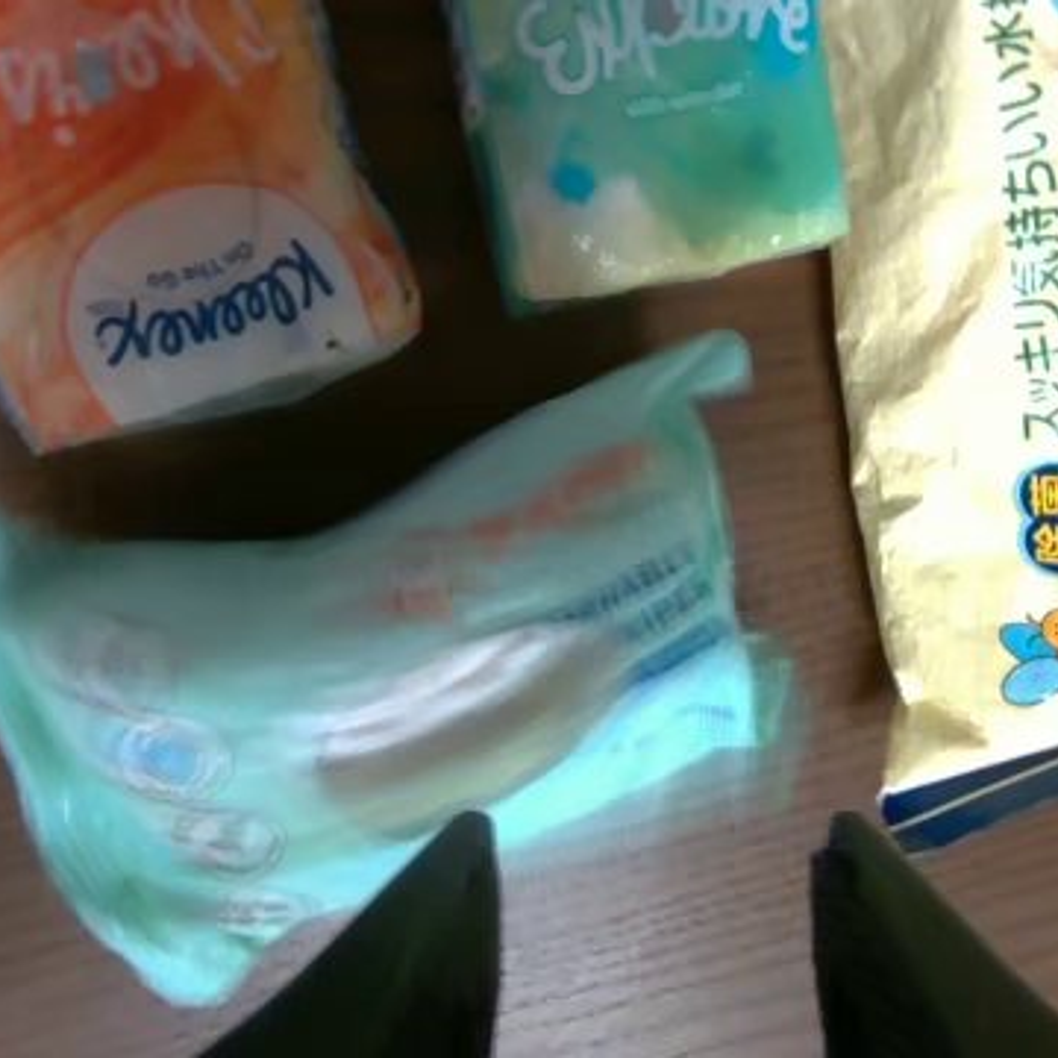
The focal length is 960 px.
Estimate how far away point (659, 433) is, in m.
0.134
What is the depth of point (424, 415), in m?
0.156
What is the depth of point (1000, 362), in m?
0.146
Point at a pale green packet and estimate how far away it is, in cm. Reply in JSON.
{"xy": [265, 700], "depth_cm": 12.2}
